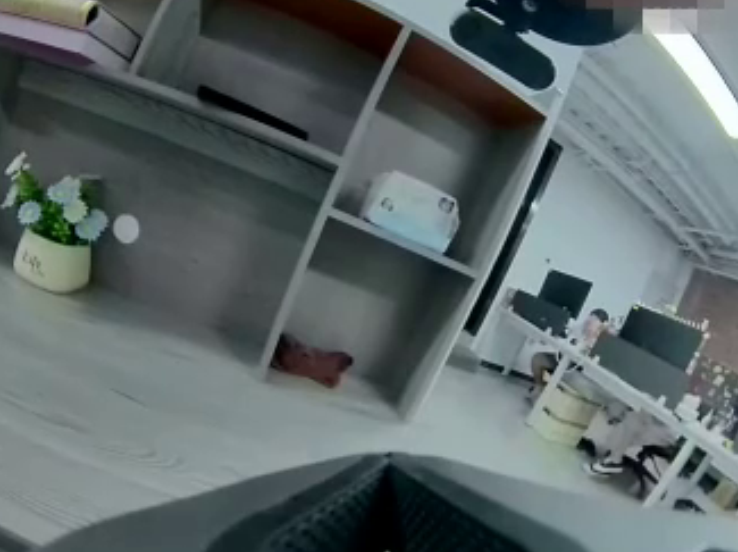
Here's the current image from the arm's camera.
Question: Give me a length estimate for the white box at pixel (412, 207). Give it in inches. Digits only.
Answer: 5.7

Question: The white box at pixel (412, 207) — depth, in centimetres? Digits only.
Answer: 49.0

